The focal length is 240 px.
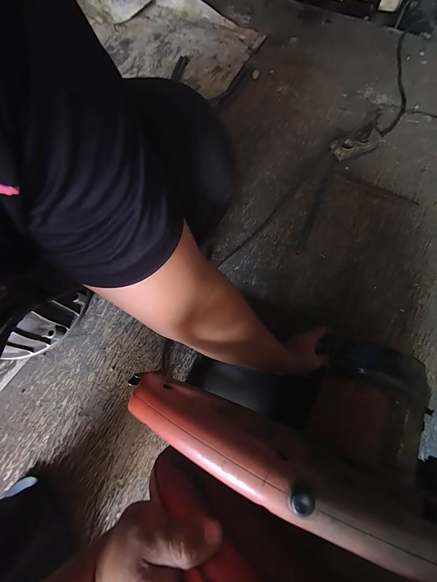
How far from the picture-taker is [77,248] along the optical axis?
16.2cm

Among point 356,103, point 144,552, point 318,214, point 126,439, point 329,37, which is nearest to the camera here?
point 144,552

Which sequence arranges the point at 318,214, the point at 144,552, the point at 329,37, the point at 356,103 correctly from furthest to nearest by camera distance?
1. the point at 329,37
2. the point at 356,103
3. the point at 318,214
4. the point at 144,552

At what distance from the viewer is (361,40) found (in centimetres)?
81.2

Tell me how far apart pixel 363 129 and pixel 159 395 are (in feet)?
2.699

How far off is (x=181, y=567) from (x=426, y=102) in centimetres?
116.9

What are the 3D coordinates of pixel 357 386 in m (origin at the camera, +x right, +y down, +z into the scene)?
(0.151, 0.104, 0.261)

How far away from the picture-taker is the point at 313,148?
71.9 centimetres

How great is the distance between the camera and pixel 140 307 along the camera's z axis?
0.224 meters

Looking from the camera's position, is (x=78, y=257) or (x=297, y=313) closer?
(x=78, y=257)

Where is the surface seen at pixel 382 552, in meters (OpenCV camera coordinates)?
(0.102, 0.162, 0.149)

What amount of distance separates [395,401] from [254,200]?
1.883 feet

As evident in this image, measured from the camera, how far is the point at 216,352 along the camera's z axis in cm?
31.2

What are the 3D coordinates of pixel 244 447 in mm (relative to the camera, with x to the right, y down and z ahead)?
(17, 104, 160)

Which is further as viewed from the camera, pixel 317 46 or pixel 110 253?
pixel 317 46

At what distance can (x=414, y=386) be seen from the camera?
251 mm

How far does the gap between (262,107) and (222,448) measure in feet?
3.199

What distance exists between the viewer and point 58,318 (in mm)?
549

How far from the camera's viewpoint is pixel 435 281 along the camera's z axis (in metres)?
0.604

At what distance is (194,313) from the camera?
0.256 metres

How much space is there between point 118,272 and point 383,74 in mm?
1096

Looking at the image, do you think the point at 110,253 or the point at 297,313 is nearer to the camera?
the point at 110,253

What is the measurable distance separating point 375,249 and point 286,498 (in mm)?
653
